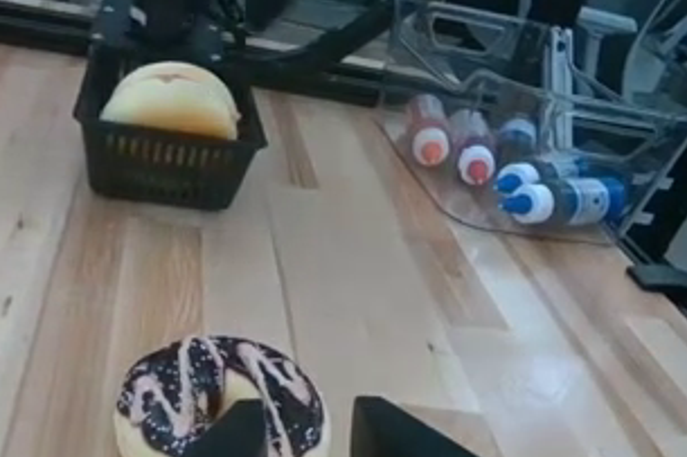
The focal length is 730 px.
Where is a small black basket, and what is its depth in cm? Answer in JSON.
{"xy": [163, 167], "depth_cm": 44.0}
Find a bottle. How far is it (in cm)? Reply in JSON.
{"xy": [577, 201], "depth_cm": 53.5}
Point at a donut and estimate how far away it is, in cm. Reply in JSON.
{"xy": [208, 372], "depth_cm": 29.0}
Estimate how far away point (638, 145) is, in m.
0.545
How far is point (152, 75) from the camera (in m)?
0.430
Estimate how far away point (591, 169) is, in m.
0.558
